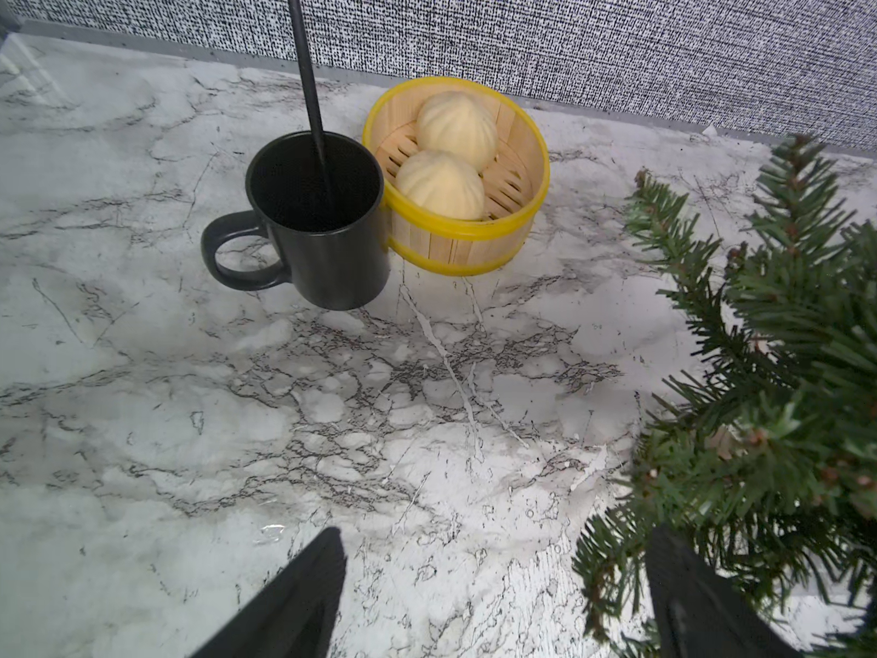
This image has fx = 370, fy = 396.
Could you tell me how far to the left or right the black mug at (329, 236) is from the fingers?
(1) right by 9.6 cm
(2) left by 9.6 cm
(2)
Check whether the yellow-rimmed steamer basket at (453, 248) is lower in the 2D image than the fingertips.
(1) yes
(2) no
(2)
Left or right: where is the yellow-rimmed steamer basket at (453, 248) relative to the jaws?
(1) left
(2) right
(1)
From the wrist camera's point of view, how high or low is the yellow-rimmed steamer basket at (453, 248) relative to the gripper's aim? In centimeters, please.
Up by 1.1 cm
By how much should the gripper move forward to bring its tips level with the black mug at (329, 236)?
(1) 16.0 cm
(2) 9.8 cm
(1)
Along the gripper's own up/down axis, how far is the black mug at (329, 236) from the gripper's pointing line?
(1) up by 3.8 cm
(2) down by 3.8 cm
(1)
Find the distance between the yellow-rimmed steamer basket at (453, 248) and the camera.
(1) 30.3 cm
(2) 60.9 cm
(1)
